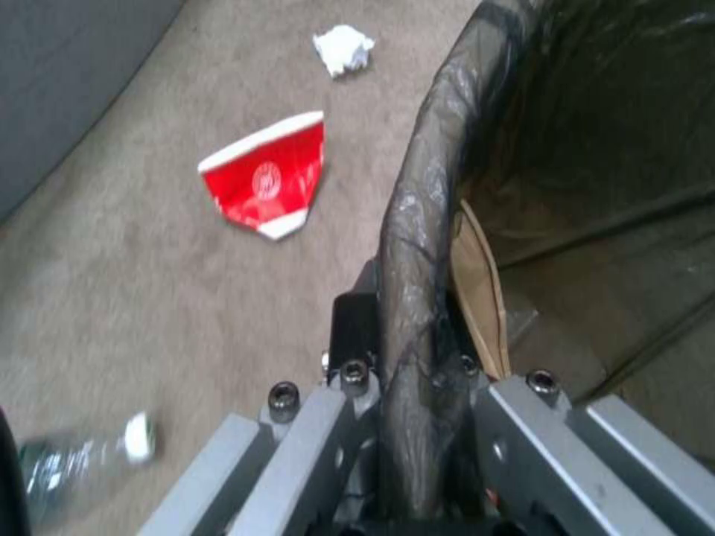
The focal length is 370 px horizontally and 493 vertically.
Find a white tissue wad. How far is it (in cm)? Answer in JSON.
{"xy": [343, 48], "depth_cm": 66.7}
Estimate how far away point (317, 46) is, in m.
0.69
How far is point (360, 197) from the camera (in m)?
0.55
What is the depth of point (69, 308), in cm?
43.4
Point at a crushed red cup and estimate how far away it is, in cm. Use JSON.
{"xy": [267, 178], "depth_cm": 51.0}
